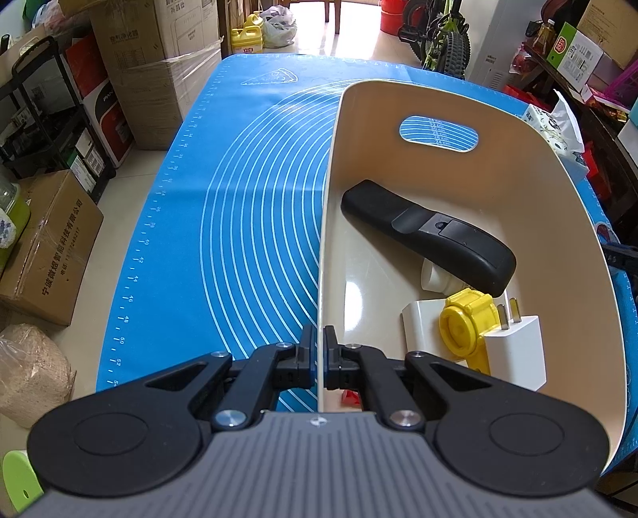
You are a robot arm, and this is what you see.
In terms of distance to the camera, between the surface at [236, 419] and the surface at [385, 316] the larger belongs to the surface at [385, 316].
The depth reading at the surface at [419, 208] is 251 millimetres.
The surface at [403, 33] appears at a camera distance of 801 millimetres.
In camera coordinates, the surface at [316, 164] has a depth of 314 millimetres.
